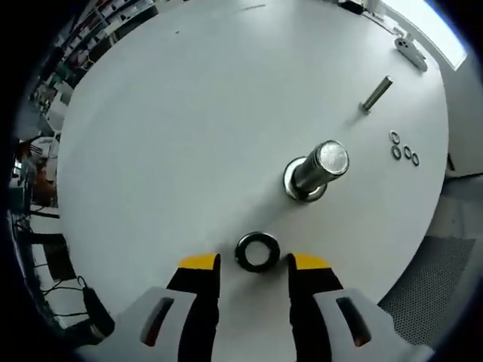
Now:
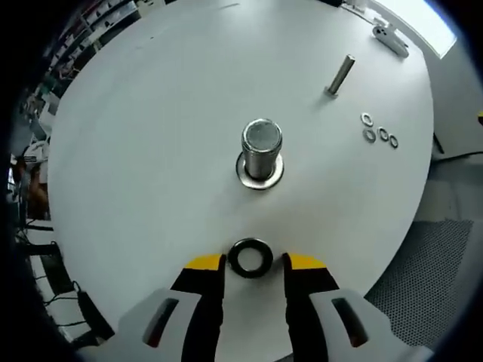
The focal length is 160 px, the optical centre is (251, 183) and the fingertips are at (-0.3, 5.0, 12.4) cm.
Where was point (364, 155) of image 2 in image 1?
[390, 171]
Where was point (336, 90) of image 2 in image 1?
[370, 107]
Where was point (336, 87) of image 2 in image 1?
[370, 103]
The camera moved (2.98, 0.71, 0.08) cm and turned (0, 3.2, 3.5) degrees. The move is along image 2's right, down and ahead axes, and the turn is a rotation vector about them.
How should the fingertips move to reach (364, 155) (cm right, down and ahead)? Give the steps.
Same point in image 1: (390, 171)
Lens distortion: too large to triangulate
Depth by eye ≈ 13.7 cm
Right of the camera ≈ 12.0 cm
Down from the camera ≈ -3.0 cm
Offset = (right, down, depth) - fingertips = (12.0, -3.0, 13.7) - (-0.3, 5.0, 12.4) = (12.3, -8.0, 1.3) cm
Between the fingers? no
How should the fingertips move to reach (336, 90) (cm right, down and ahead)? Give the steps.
Same point in image 1: (370, 107)
Lens distortion: too large to triangulate
Depth by eye ≈ 13.8 cm
Right of the camera ≈ 9.5 cm
Down from the camera ≈ -10.4 cm
Offset = (right, down, depth) - fingertips = (9.5, -10.4, 13.8) - (-0.3, 5.0, 12.4) = (9.8, -15.4, 1.4) cm
Between the fingers? no
